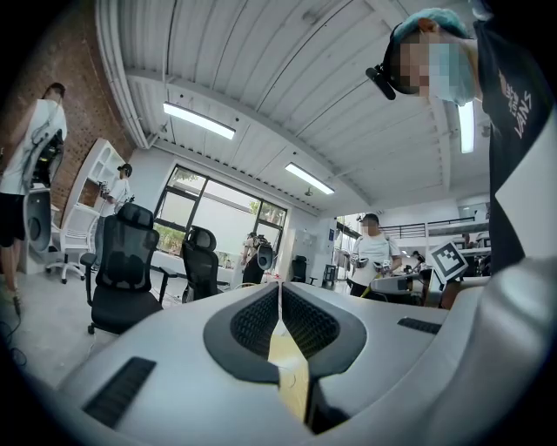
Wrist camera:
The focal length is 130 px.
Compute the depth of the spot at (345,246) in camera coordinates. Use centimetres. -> I'd estimate 501.5 centimetres.
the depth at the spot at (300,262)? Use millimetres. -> It's 3572 millimetres away.
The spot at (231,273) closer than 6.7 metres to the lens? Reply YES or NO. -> YES
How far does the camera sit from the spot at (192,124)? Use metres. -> Maybe 2.007 metres.
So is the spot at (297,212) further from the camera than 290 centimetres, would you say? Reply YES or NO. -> YES
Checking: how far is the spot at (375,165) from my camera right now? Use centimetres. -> Somewhere near 214.1 centimetres.
